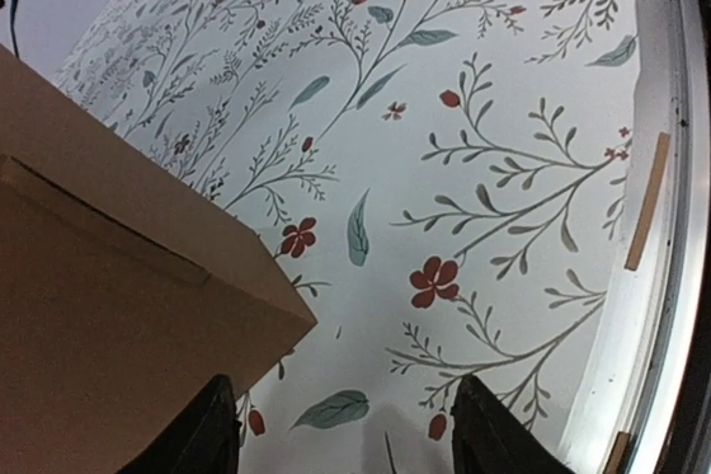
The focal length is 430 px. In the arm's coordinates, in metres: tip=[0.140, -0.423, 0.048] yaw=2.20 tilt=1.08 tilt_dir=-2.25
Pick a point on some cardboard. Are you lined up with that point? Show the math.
Cardboard: at (103, 290)
Where the gripper would land, going straight down: (405, 408)
Error right in the picture: about -0.049 m
Error up in the picture: about 0.021 m
Picture right, in the arm's axes = (cos(yaw), sin(yaw)) = (cos(2.20), sin(2.20)) = (-0.589, 0.808)
Picture up, in the arm's axes = (-sin(yaw), cos(yaw)) = (-0.808, -0.589)
Move = error right * picture right + error up * picture up = -0.049 * (-0.589, 0.808) + 0.021 * (-0.808, -0.589) = (0.012, -0.052) m
Target = tip + move = (0.140, -0.423) + (0.012, -0.052) = (0.152, -0.475) m
Distance to move = sqrt(0.012^2 + (-0.052)^2) = 0.053 m
Lined up (within 0.02 m)? 0.053 >= 0.02, so no
